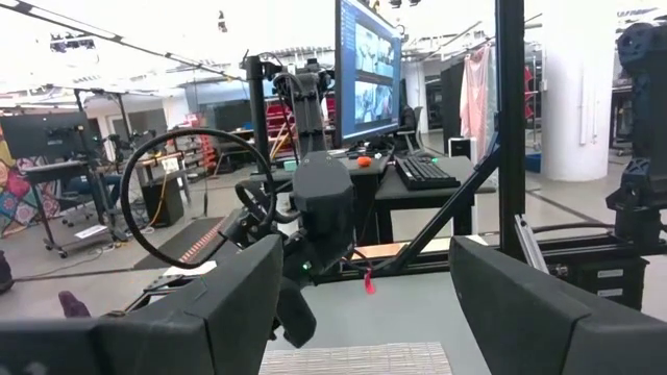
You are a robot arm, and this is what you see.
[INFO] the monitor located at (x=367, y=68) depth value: 1.1 meters.
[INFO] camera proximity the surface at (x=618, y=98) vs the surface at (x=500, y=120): The surface at (x=500, y=120).
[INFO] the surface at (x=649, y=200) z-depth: 0.6 meters.
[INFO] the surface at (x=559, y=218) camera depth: 2.8 meters.
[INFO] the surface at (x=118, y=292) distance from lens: 2.5 meters.
